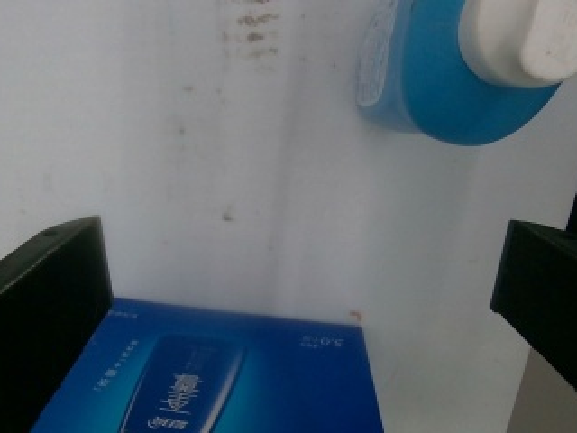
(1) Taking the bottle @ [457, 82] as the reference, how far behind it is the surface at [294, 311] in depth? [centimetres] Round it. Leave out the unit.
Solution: 22
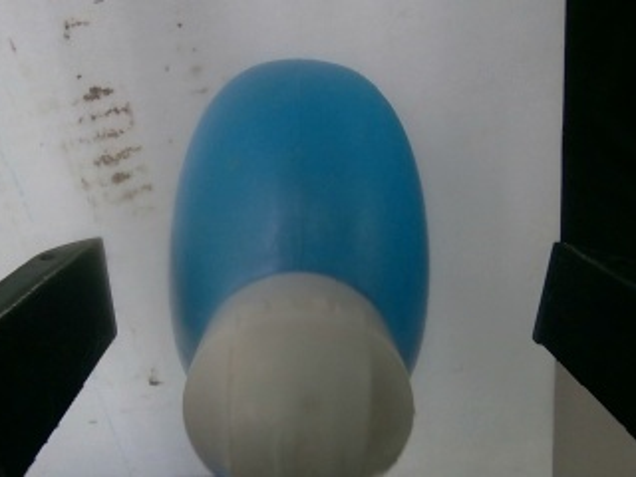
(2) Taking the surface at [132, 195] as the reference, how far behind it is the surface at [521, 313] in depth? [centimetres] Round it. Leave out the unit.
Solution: 4
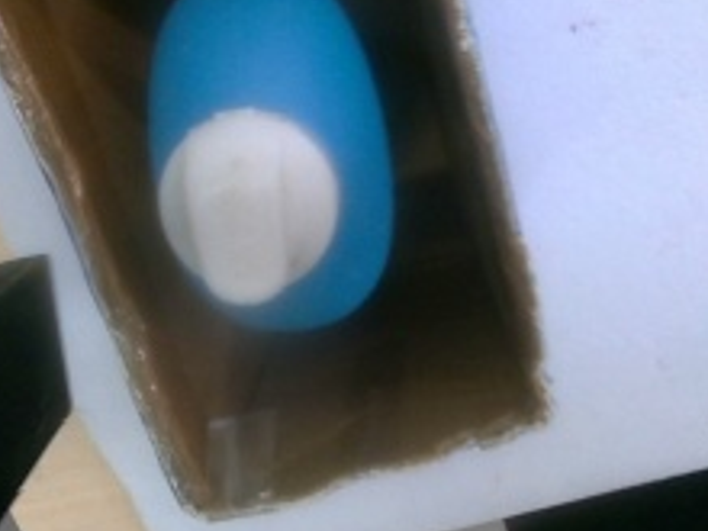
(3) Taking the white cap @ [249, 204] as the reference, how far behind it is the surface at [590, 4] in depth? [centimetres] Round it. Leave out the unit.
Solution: 18
